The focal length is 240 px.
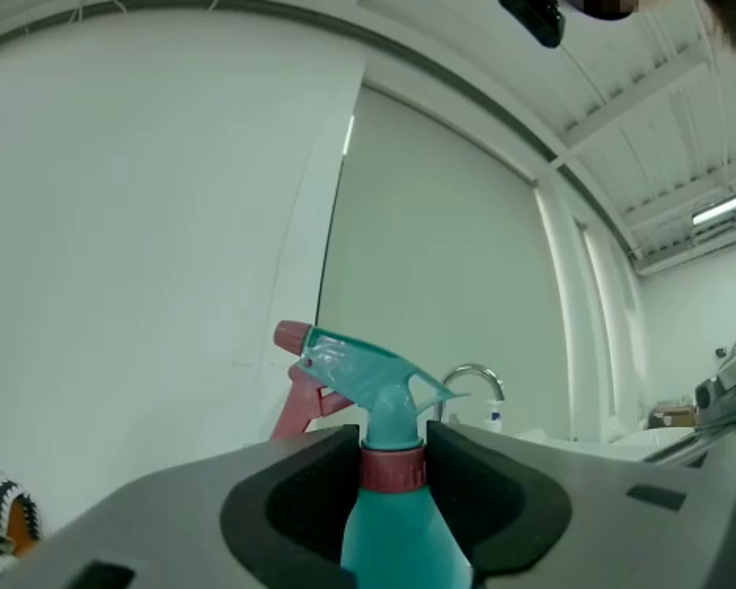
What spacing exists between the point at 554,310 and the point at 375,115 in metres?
1.566

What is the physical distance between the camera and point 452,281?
0.944 meters

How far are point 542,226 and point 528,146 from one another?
0.664 m

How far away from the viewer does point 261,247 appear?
49.5 cm

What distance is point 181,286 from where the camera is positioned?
16.05 inches

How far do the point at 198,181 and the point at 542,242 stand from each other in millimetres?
1904

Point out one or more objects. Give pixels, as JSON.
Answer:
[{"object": "spray bottle", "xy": [404, 581]}]

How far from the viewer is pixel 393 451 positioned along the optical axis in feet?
0.305

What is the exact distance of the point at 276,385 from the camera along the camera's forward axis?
42.6 centimetres

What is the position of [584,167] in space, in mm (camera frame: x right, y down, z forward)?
(1940, -1199, 1535)

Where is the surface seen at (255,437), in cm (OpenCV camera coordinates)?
(-21.4, 26.2, 37.9)

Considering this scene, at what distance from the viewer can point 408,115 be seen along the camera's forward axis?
4.011 ft

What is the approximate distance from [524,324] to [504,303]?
0.189 meters

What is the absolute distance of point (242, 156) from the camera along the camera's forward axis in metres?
0.543

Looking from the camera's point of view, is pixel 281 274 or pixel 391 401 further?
pixel 281 274

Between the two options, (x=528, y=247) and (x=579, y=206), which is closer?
(x=528, y=247)

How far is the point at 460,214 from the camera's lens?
3.626 ft

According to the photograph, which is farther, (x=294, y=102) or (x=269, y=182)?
(x=294, y=102)
